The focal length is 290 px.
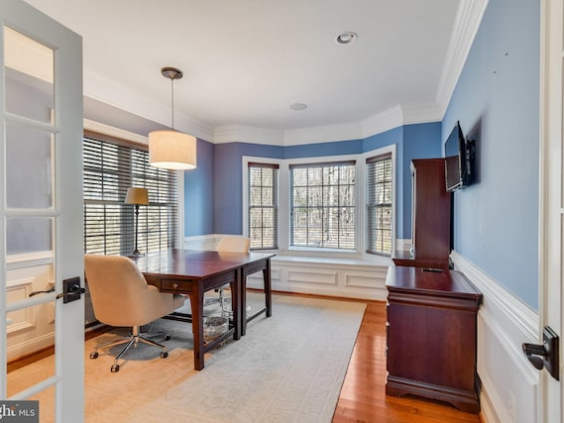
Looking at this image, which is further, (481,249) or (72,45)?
(481,249)

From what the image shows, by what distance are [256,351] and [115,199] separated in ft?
7.88

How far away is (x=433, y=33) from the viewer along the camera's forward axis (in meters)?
2.37

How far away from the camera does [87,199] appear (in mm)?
3164

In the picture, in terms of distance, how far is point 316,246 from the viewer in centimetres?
520

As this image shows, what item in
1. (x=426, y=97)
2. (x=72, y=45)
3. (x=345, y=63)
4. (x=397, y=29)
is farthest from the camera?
(x=426, y=97)

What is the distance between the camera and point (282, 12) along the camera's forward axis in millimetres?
2157

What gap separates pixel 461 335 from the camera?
1913mm

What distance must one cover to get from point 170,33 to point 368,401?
3247 millimetres

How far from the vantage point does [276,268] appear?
15.9ft

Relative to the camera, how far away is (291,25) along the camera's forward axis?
2.31 metres

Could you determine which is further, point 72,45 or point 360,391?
point 360,391

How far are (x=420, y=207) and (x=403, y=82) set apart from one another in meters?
1.47

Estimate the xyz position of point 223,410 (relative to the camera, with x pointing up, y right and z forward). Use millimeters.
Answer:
(-1331, -390, 1938)

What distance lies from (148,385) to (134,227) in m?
2.04

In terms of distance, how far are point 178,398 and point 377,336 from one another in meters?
2.05

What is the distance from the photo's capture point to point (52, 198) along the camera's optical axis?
125cm

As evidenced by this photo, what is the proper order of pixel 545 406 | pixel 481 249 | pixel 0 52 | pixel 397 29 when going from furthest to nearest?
1. pixel 397 29
2. pixel 481 249
3. pixel 0 52
4. pixel 545 406

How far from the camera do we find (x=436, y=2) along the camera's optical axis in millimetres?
2028

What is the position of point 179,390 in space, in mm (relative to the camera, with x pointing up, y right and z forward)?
(-1333, -758, 2161)

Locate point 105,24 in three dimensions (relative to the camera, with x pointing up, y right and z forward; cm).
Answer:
(149, -140, 232)

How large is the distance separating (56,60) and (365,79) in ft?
9.43

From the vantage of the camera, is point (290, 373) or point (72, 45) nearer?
point (72, 45)
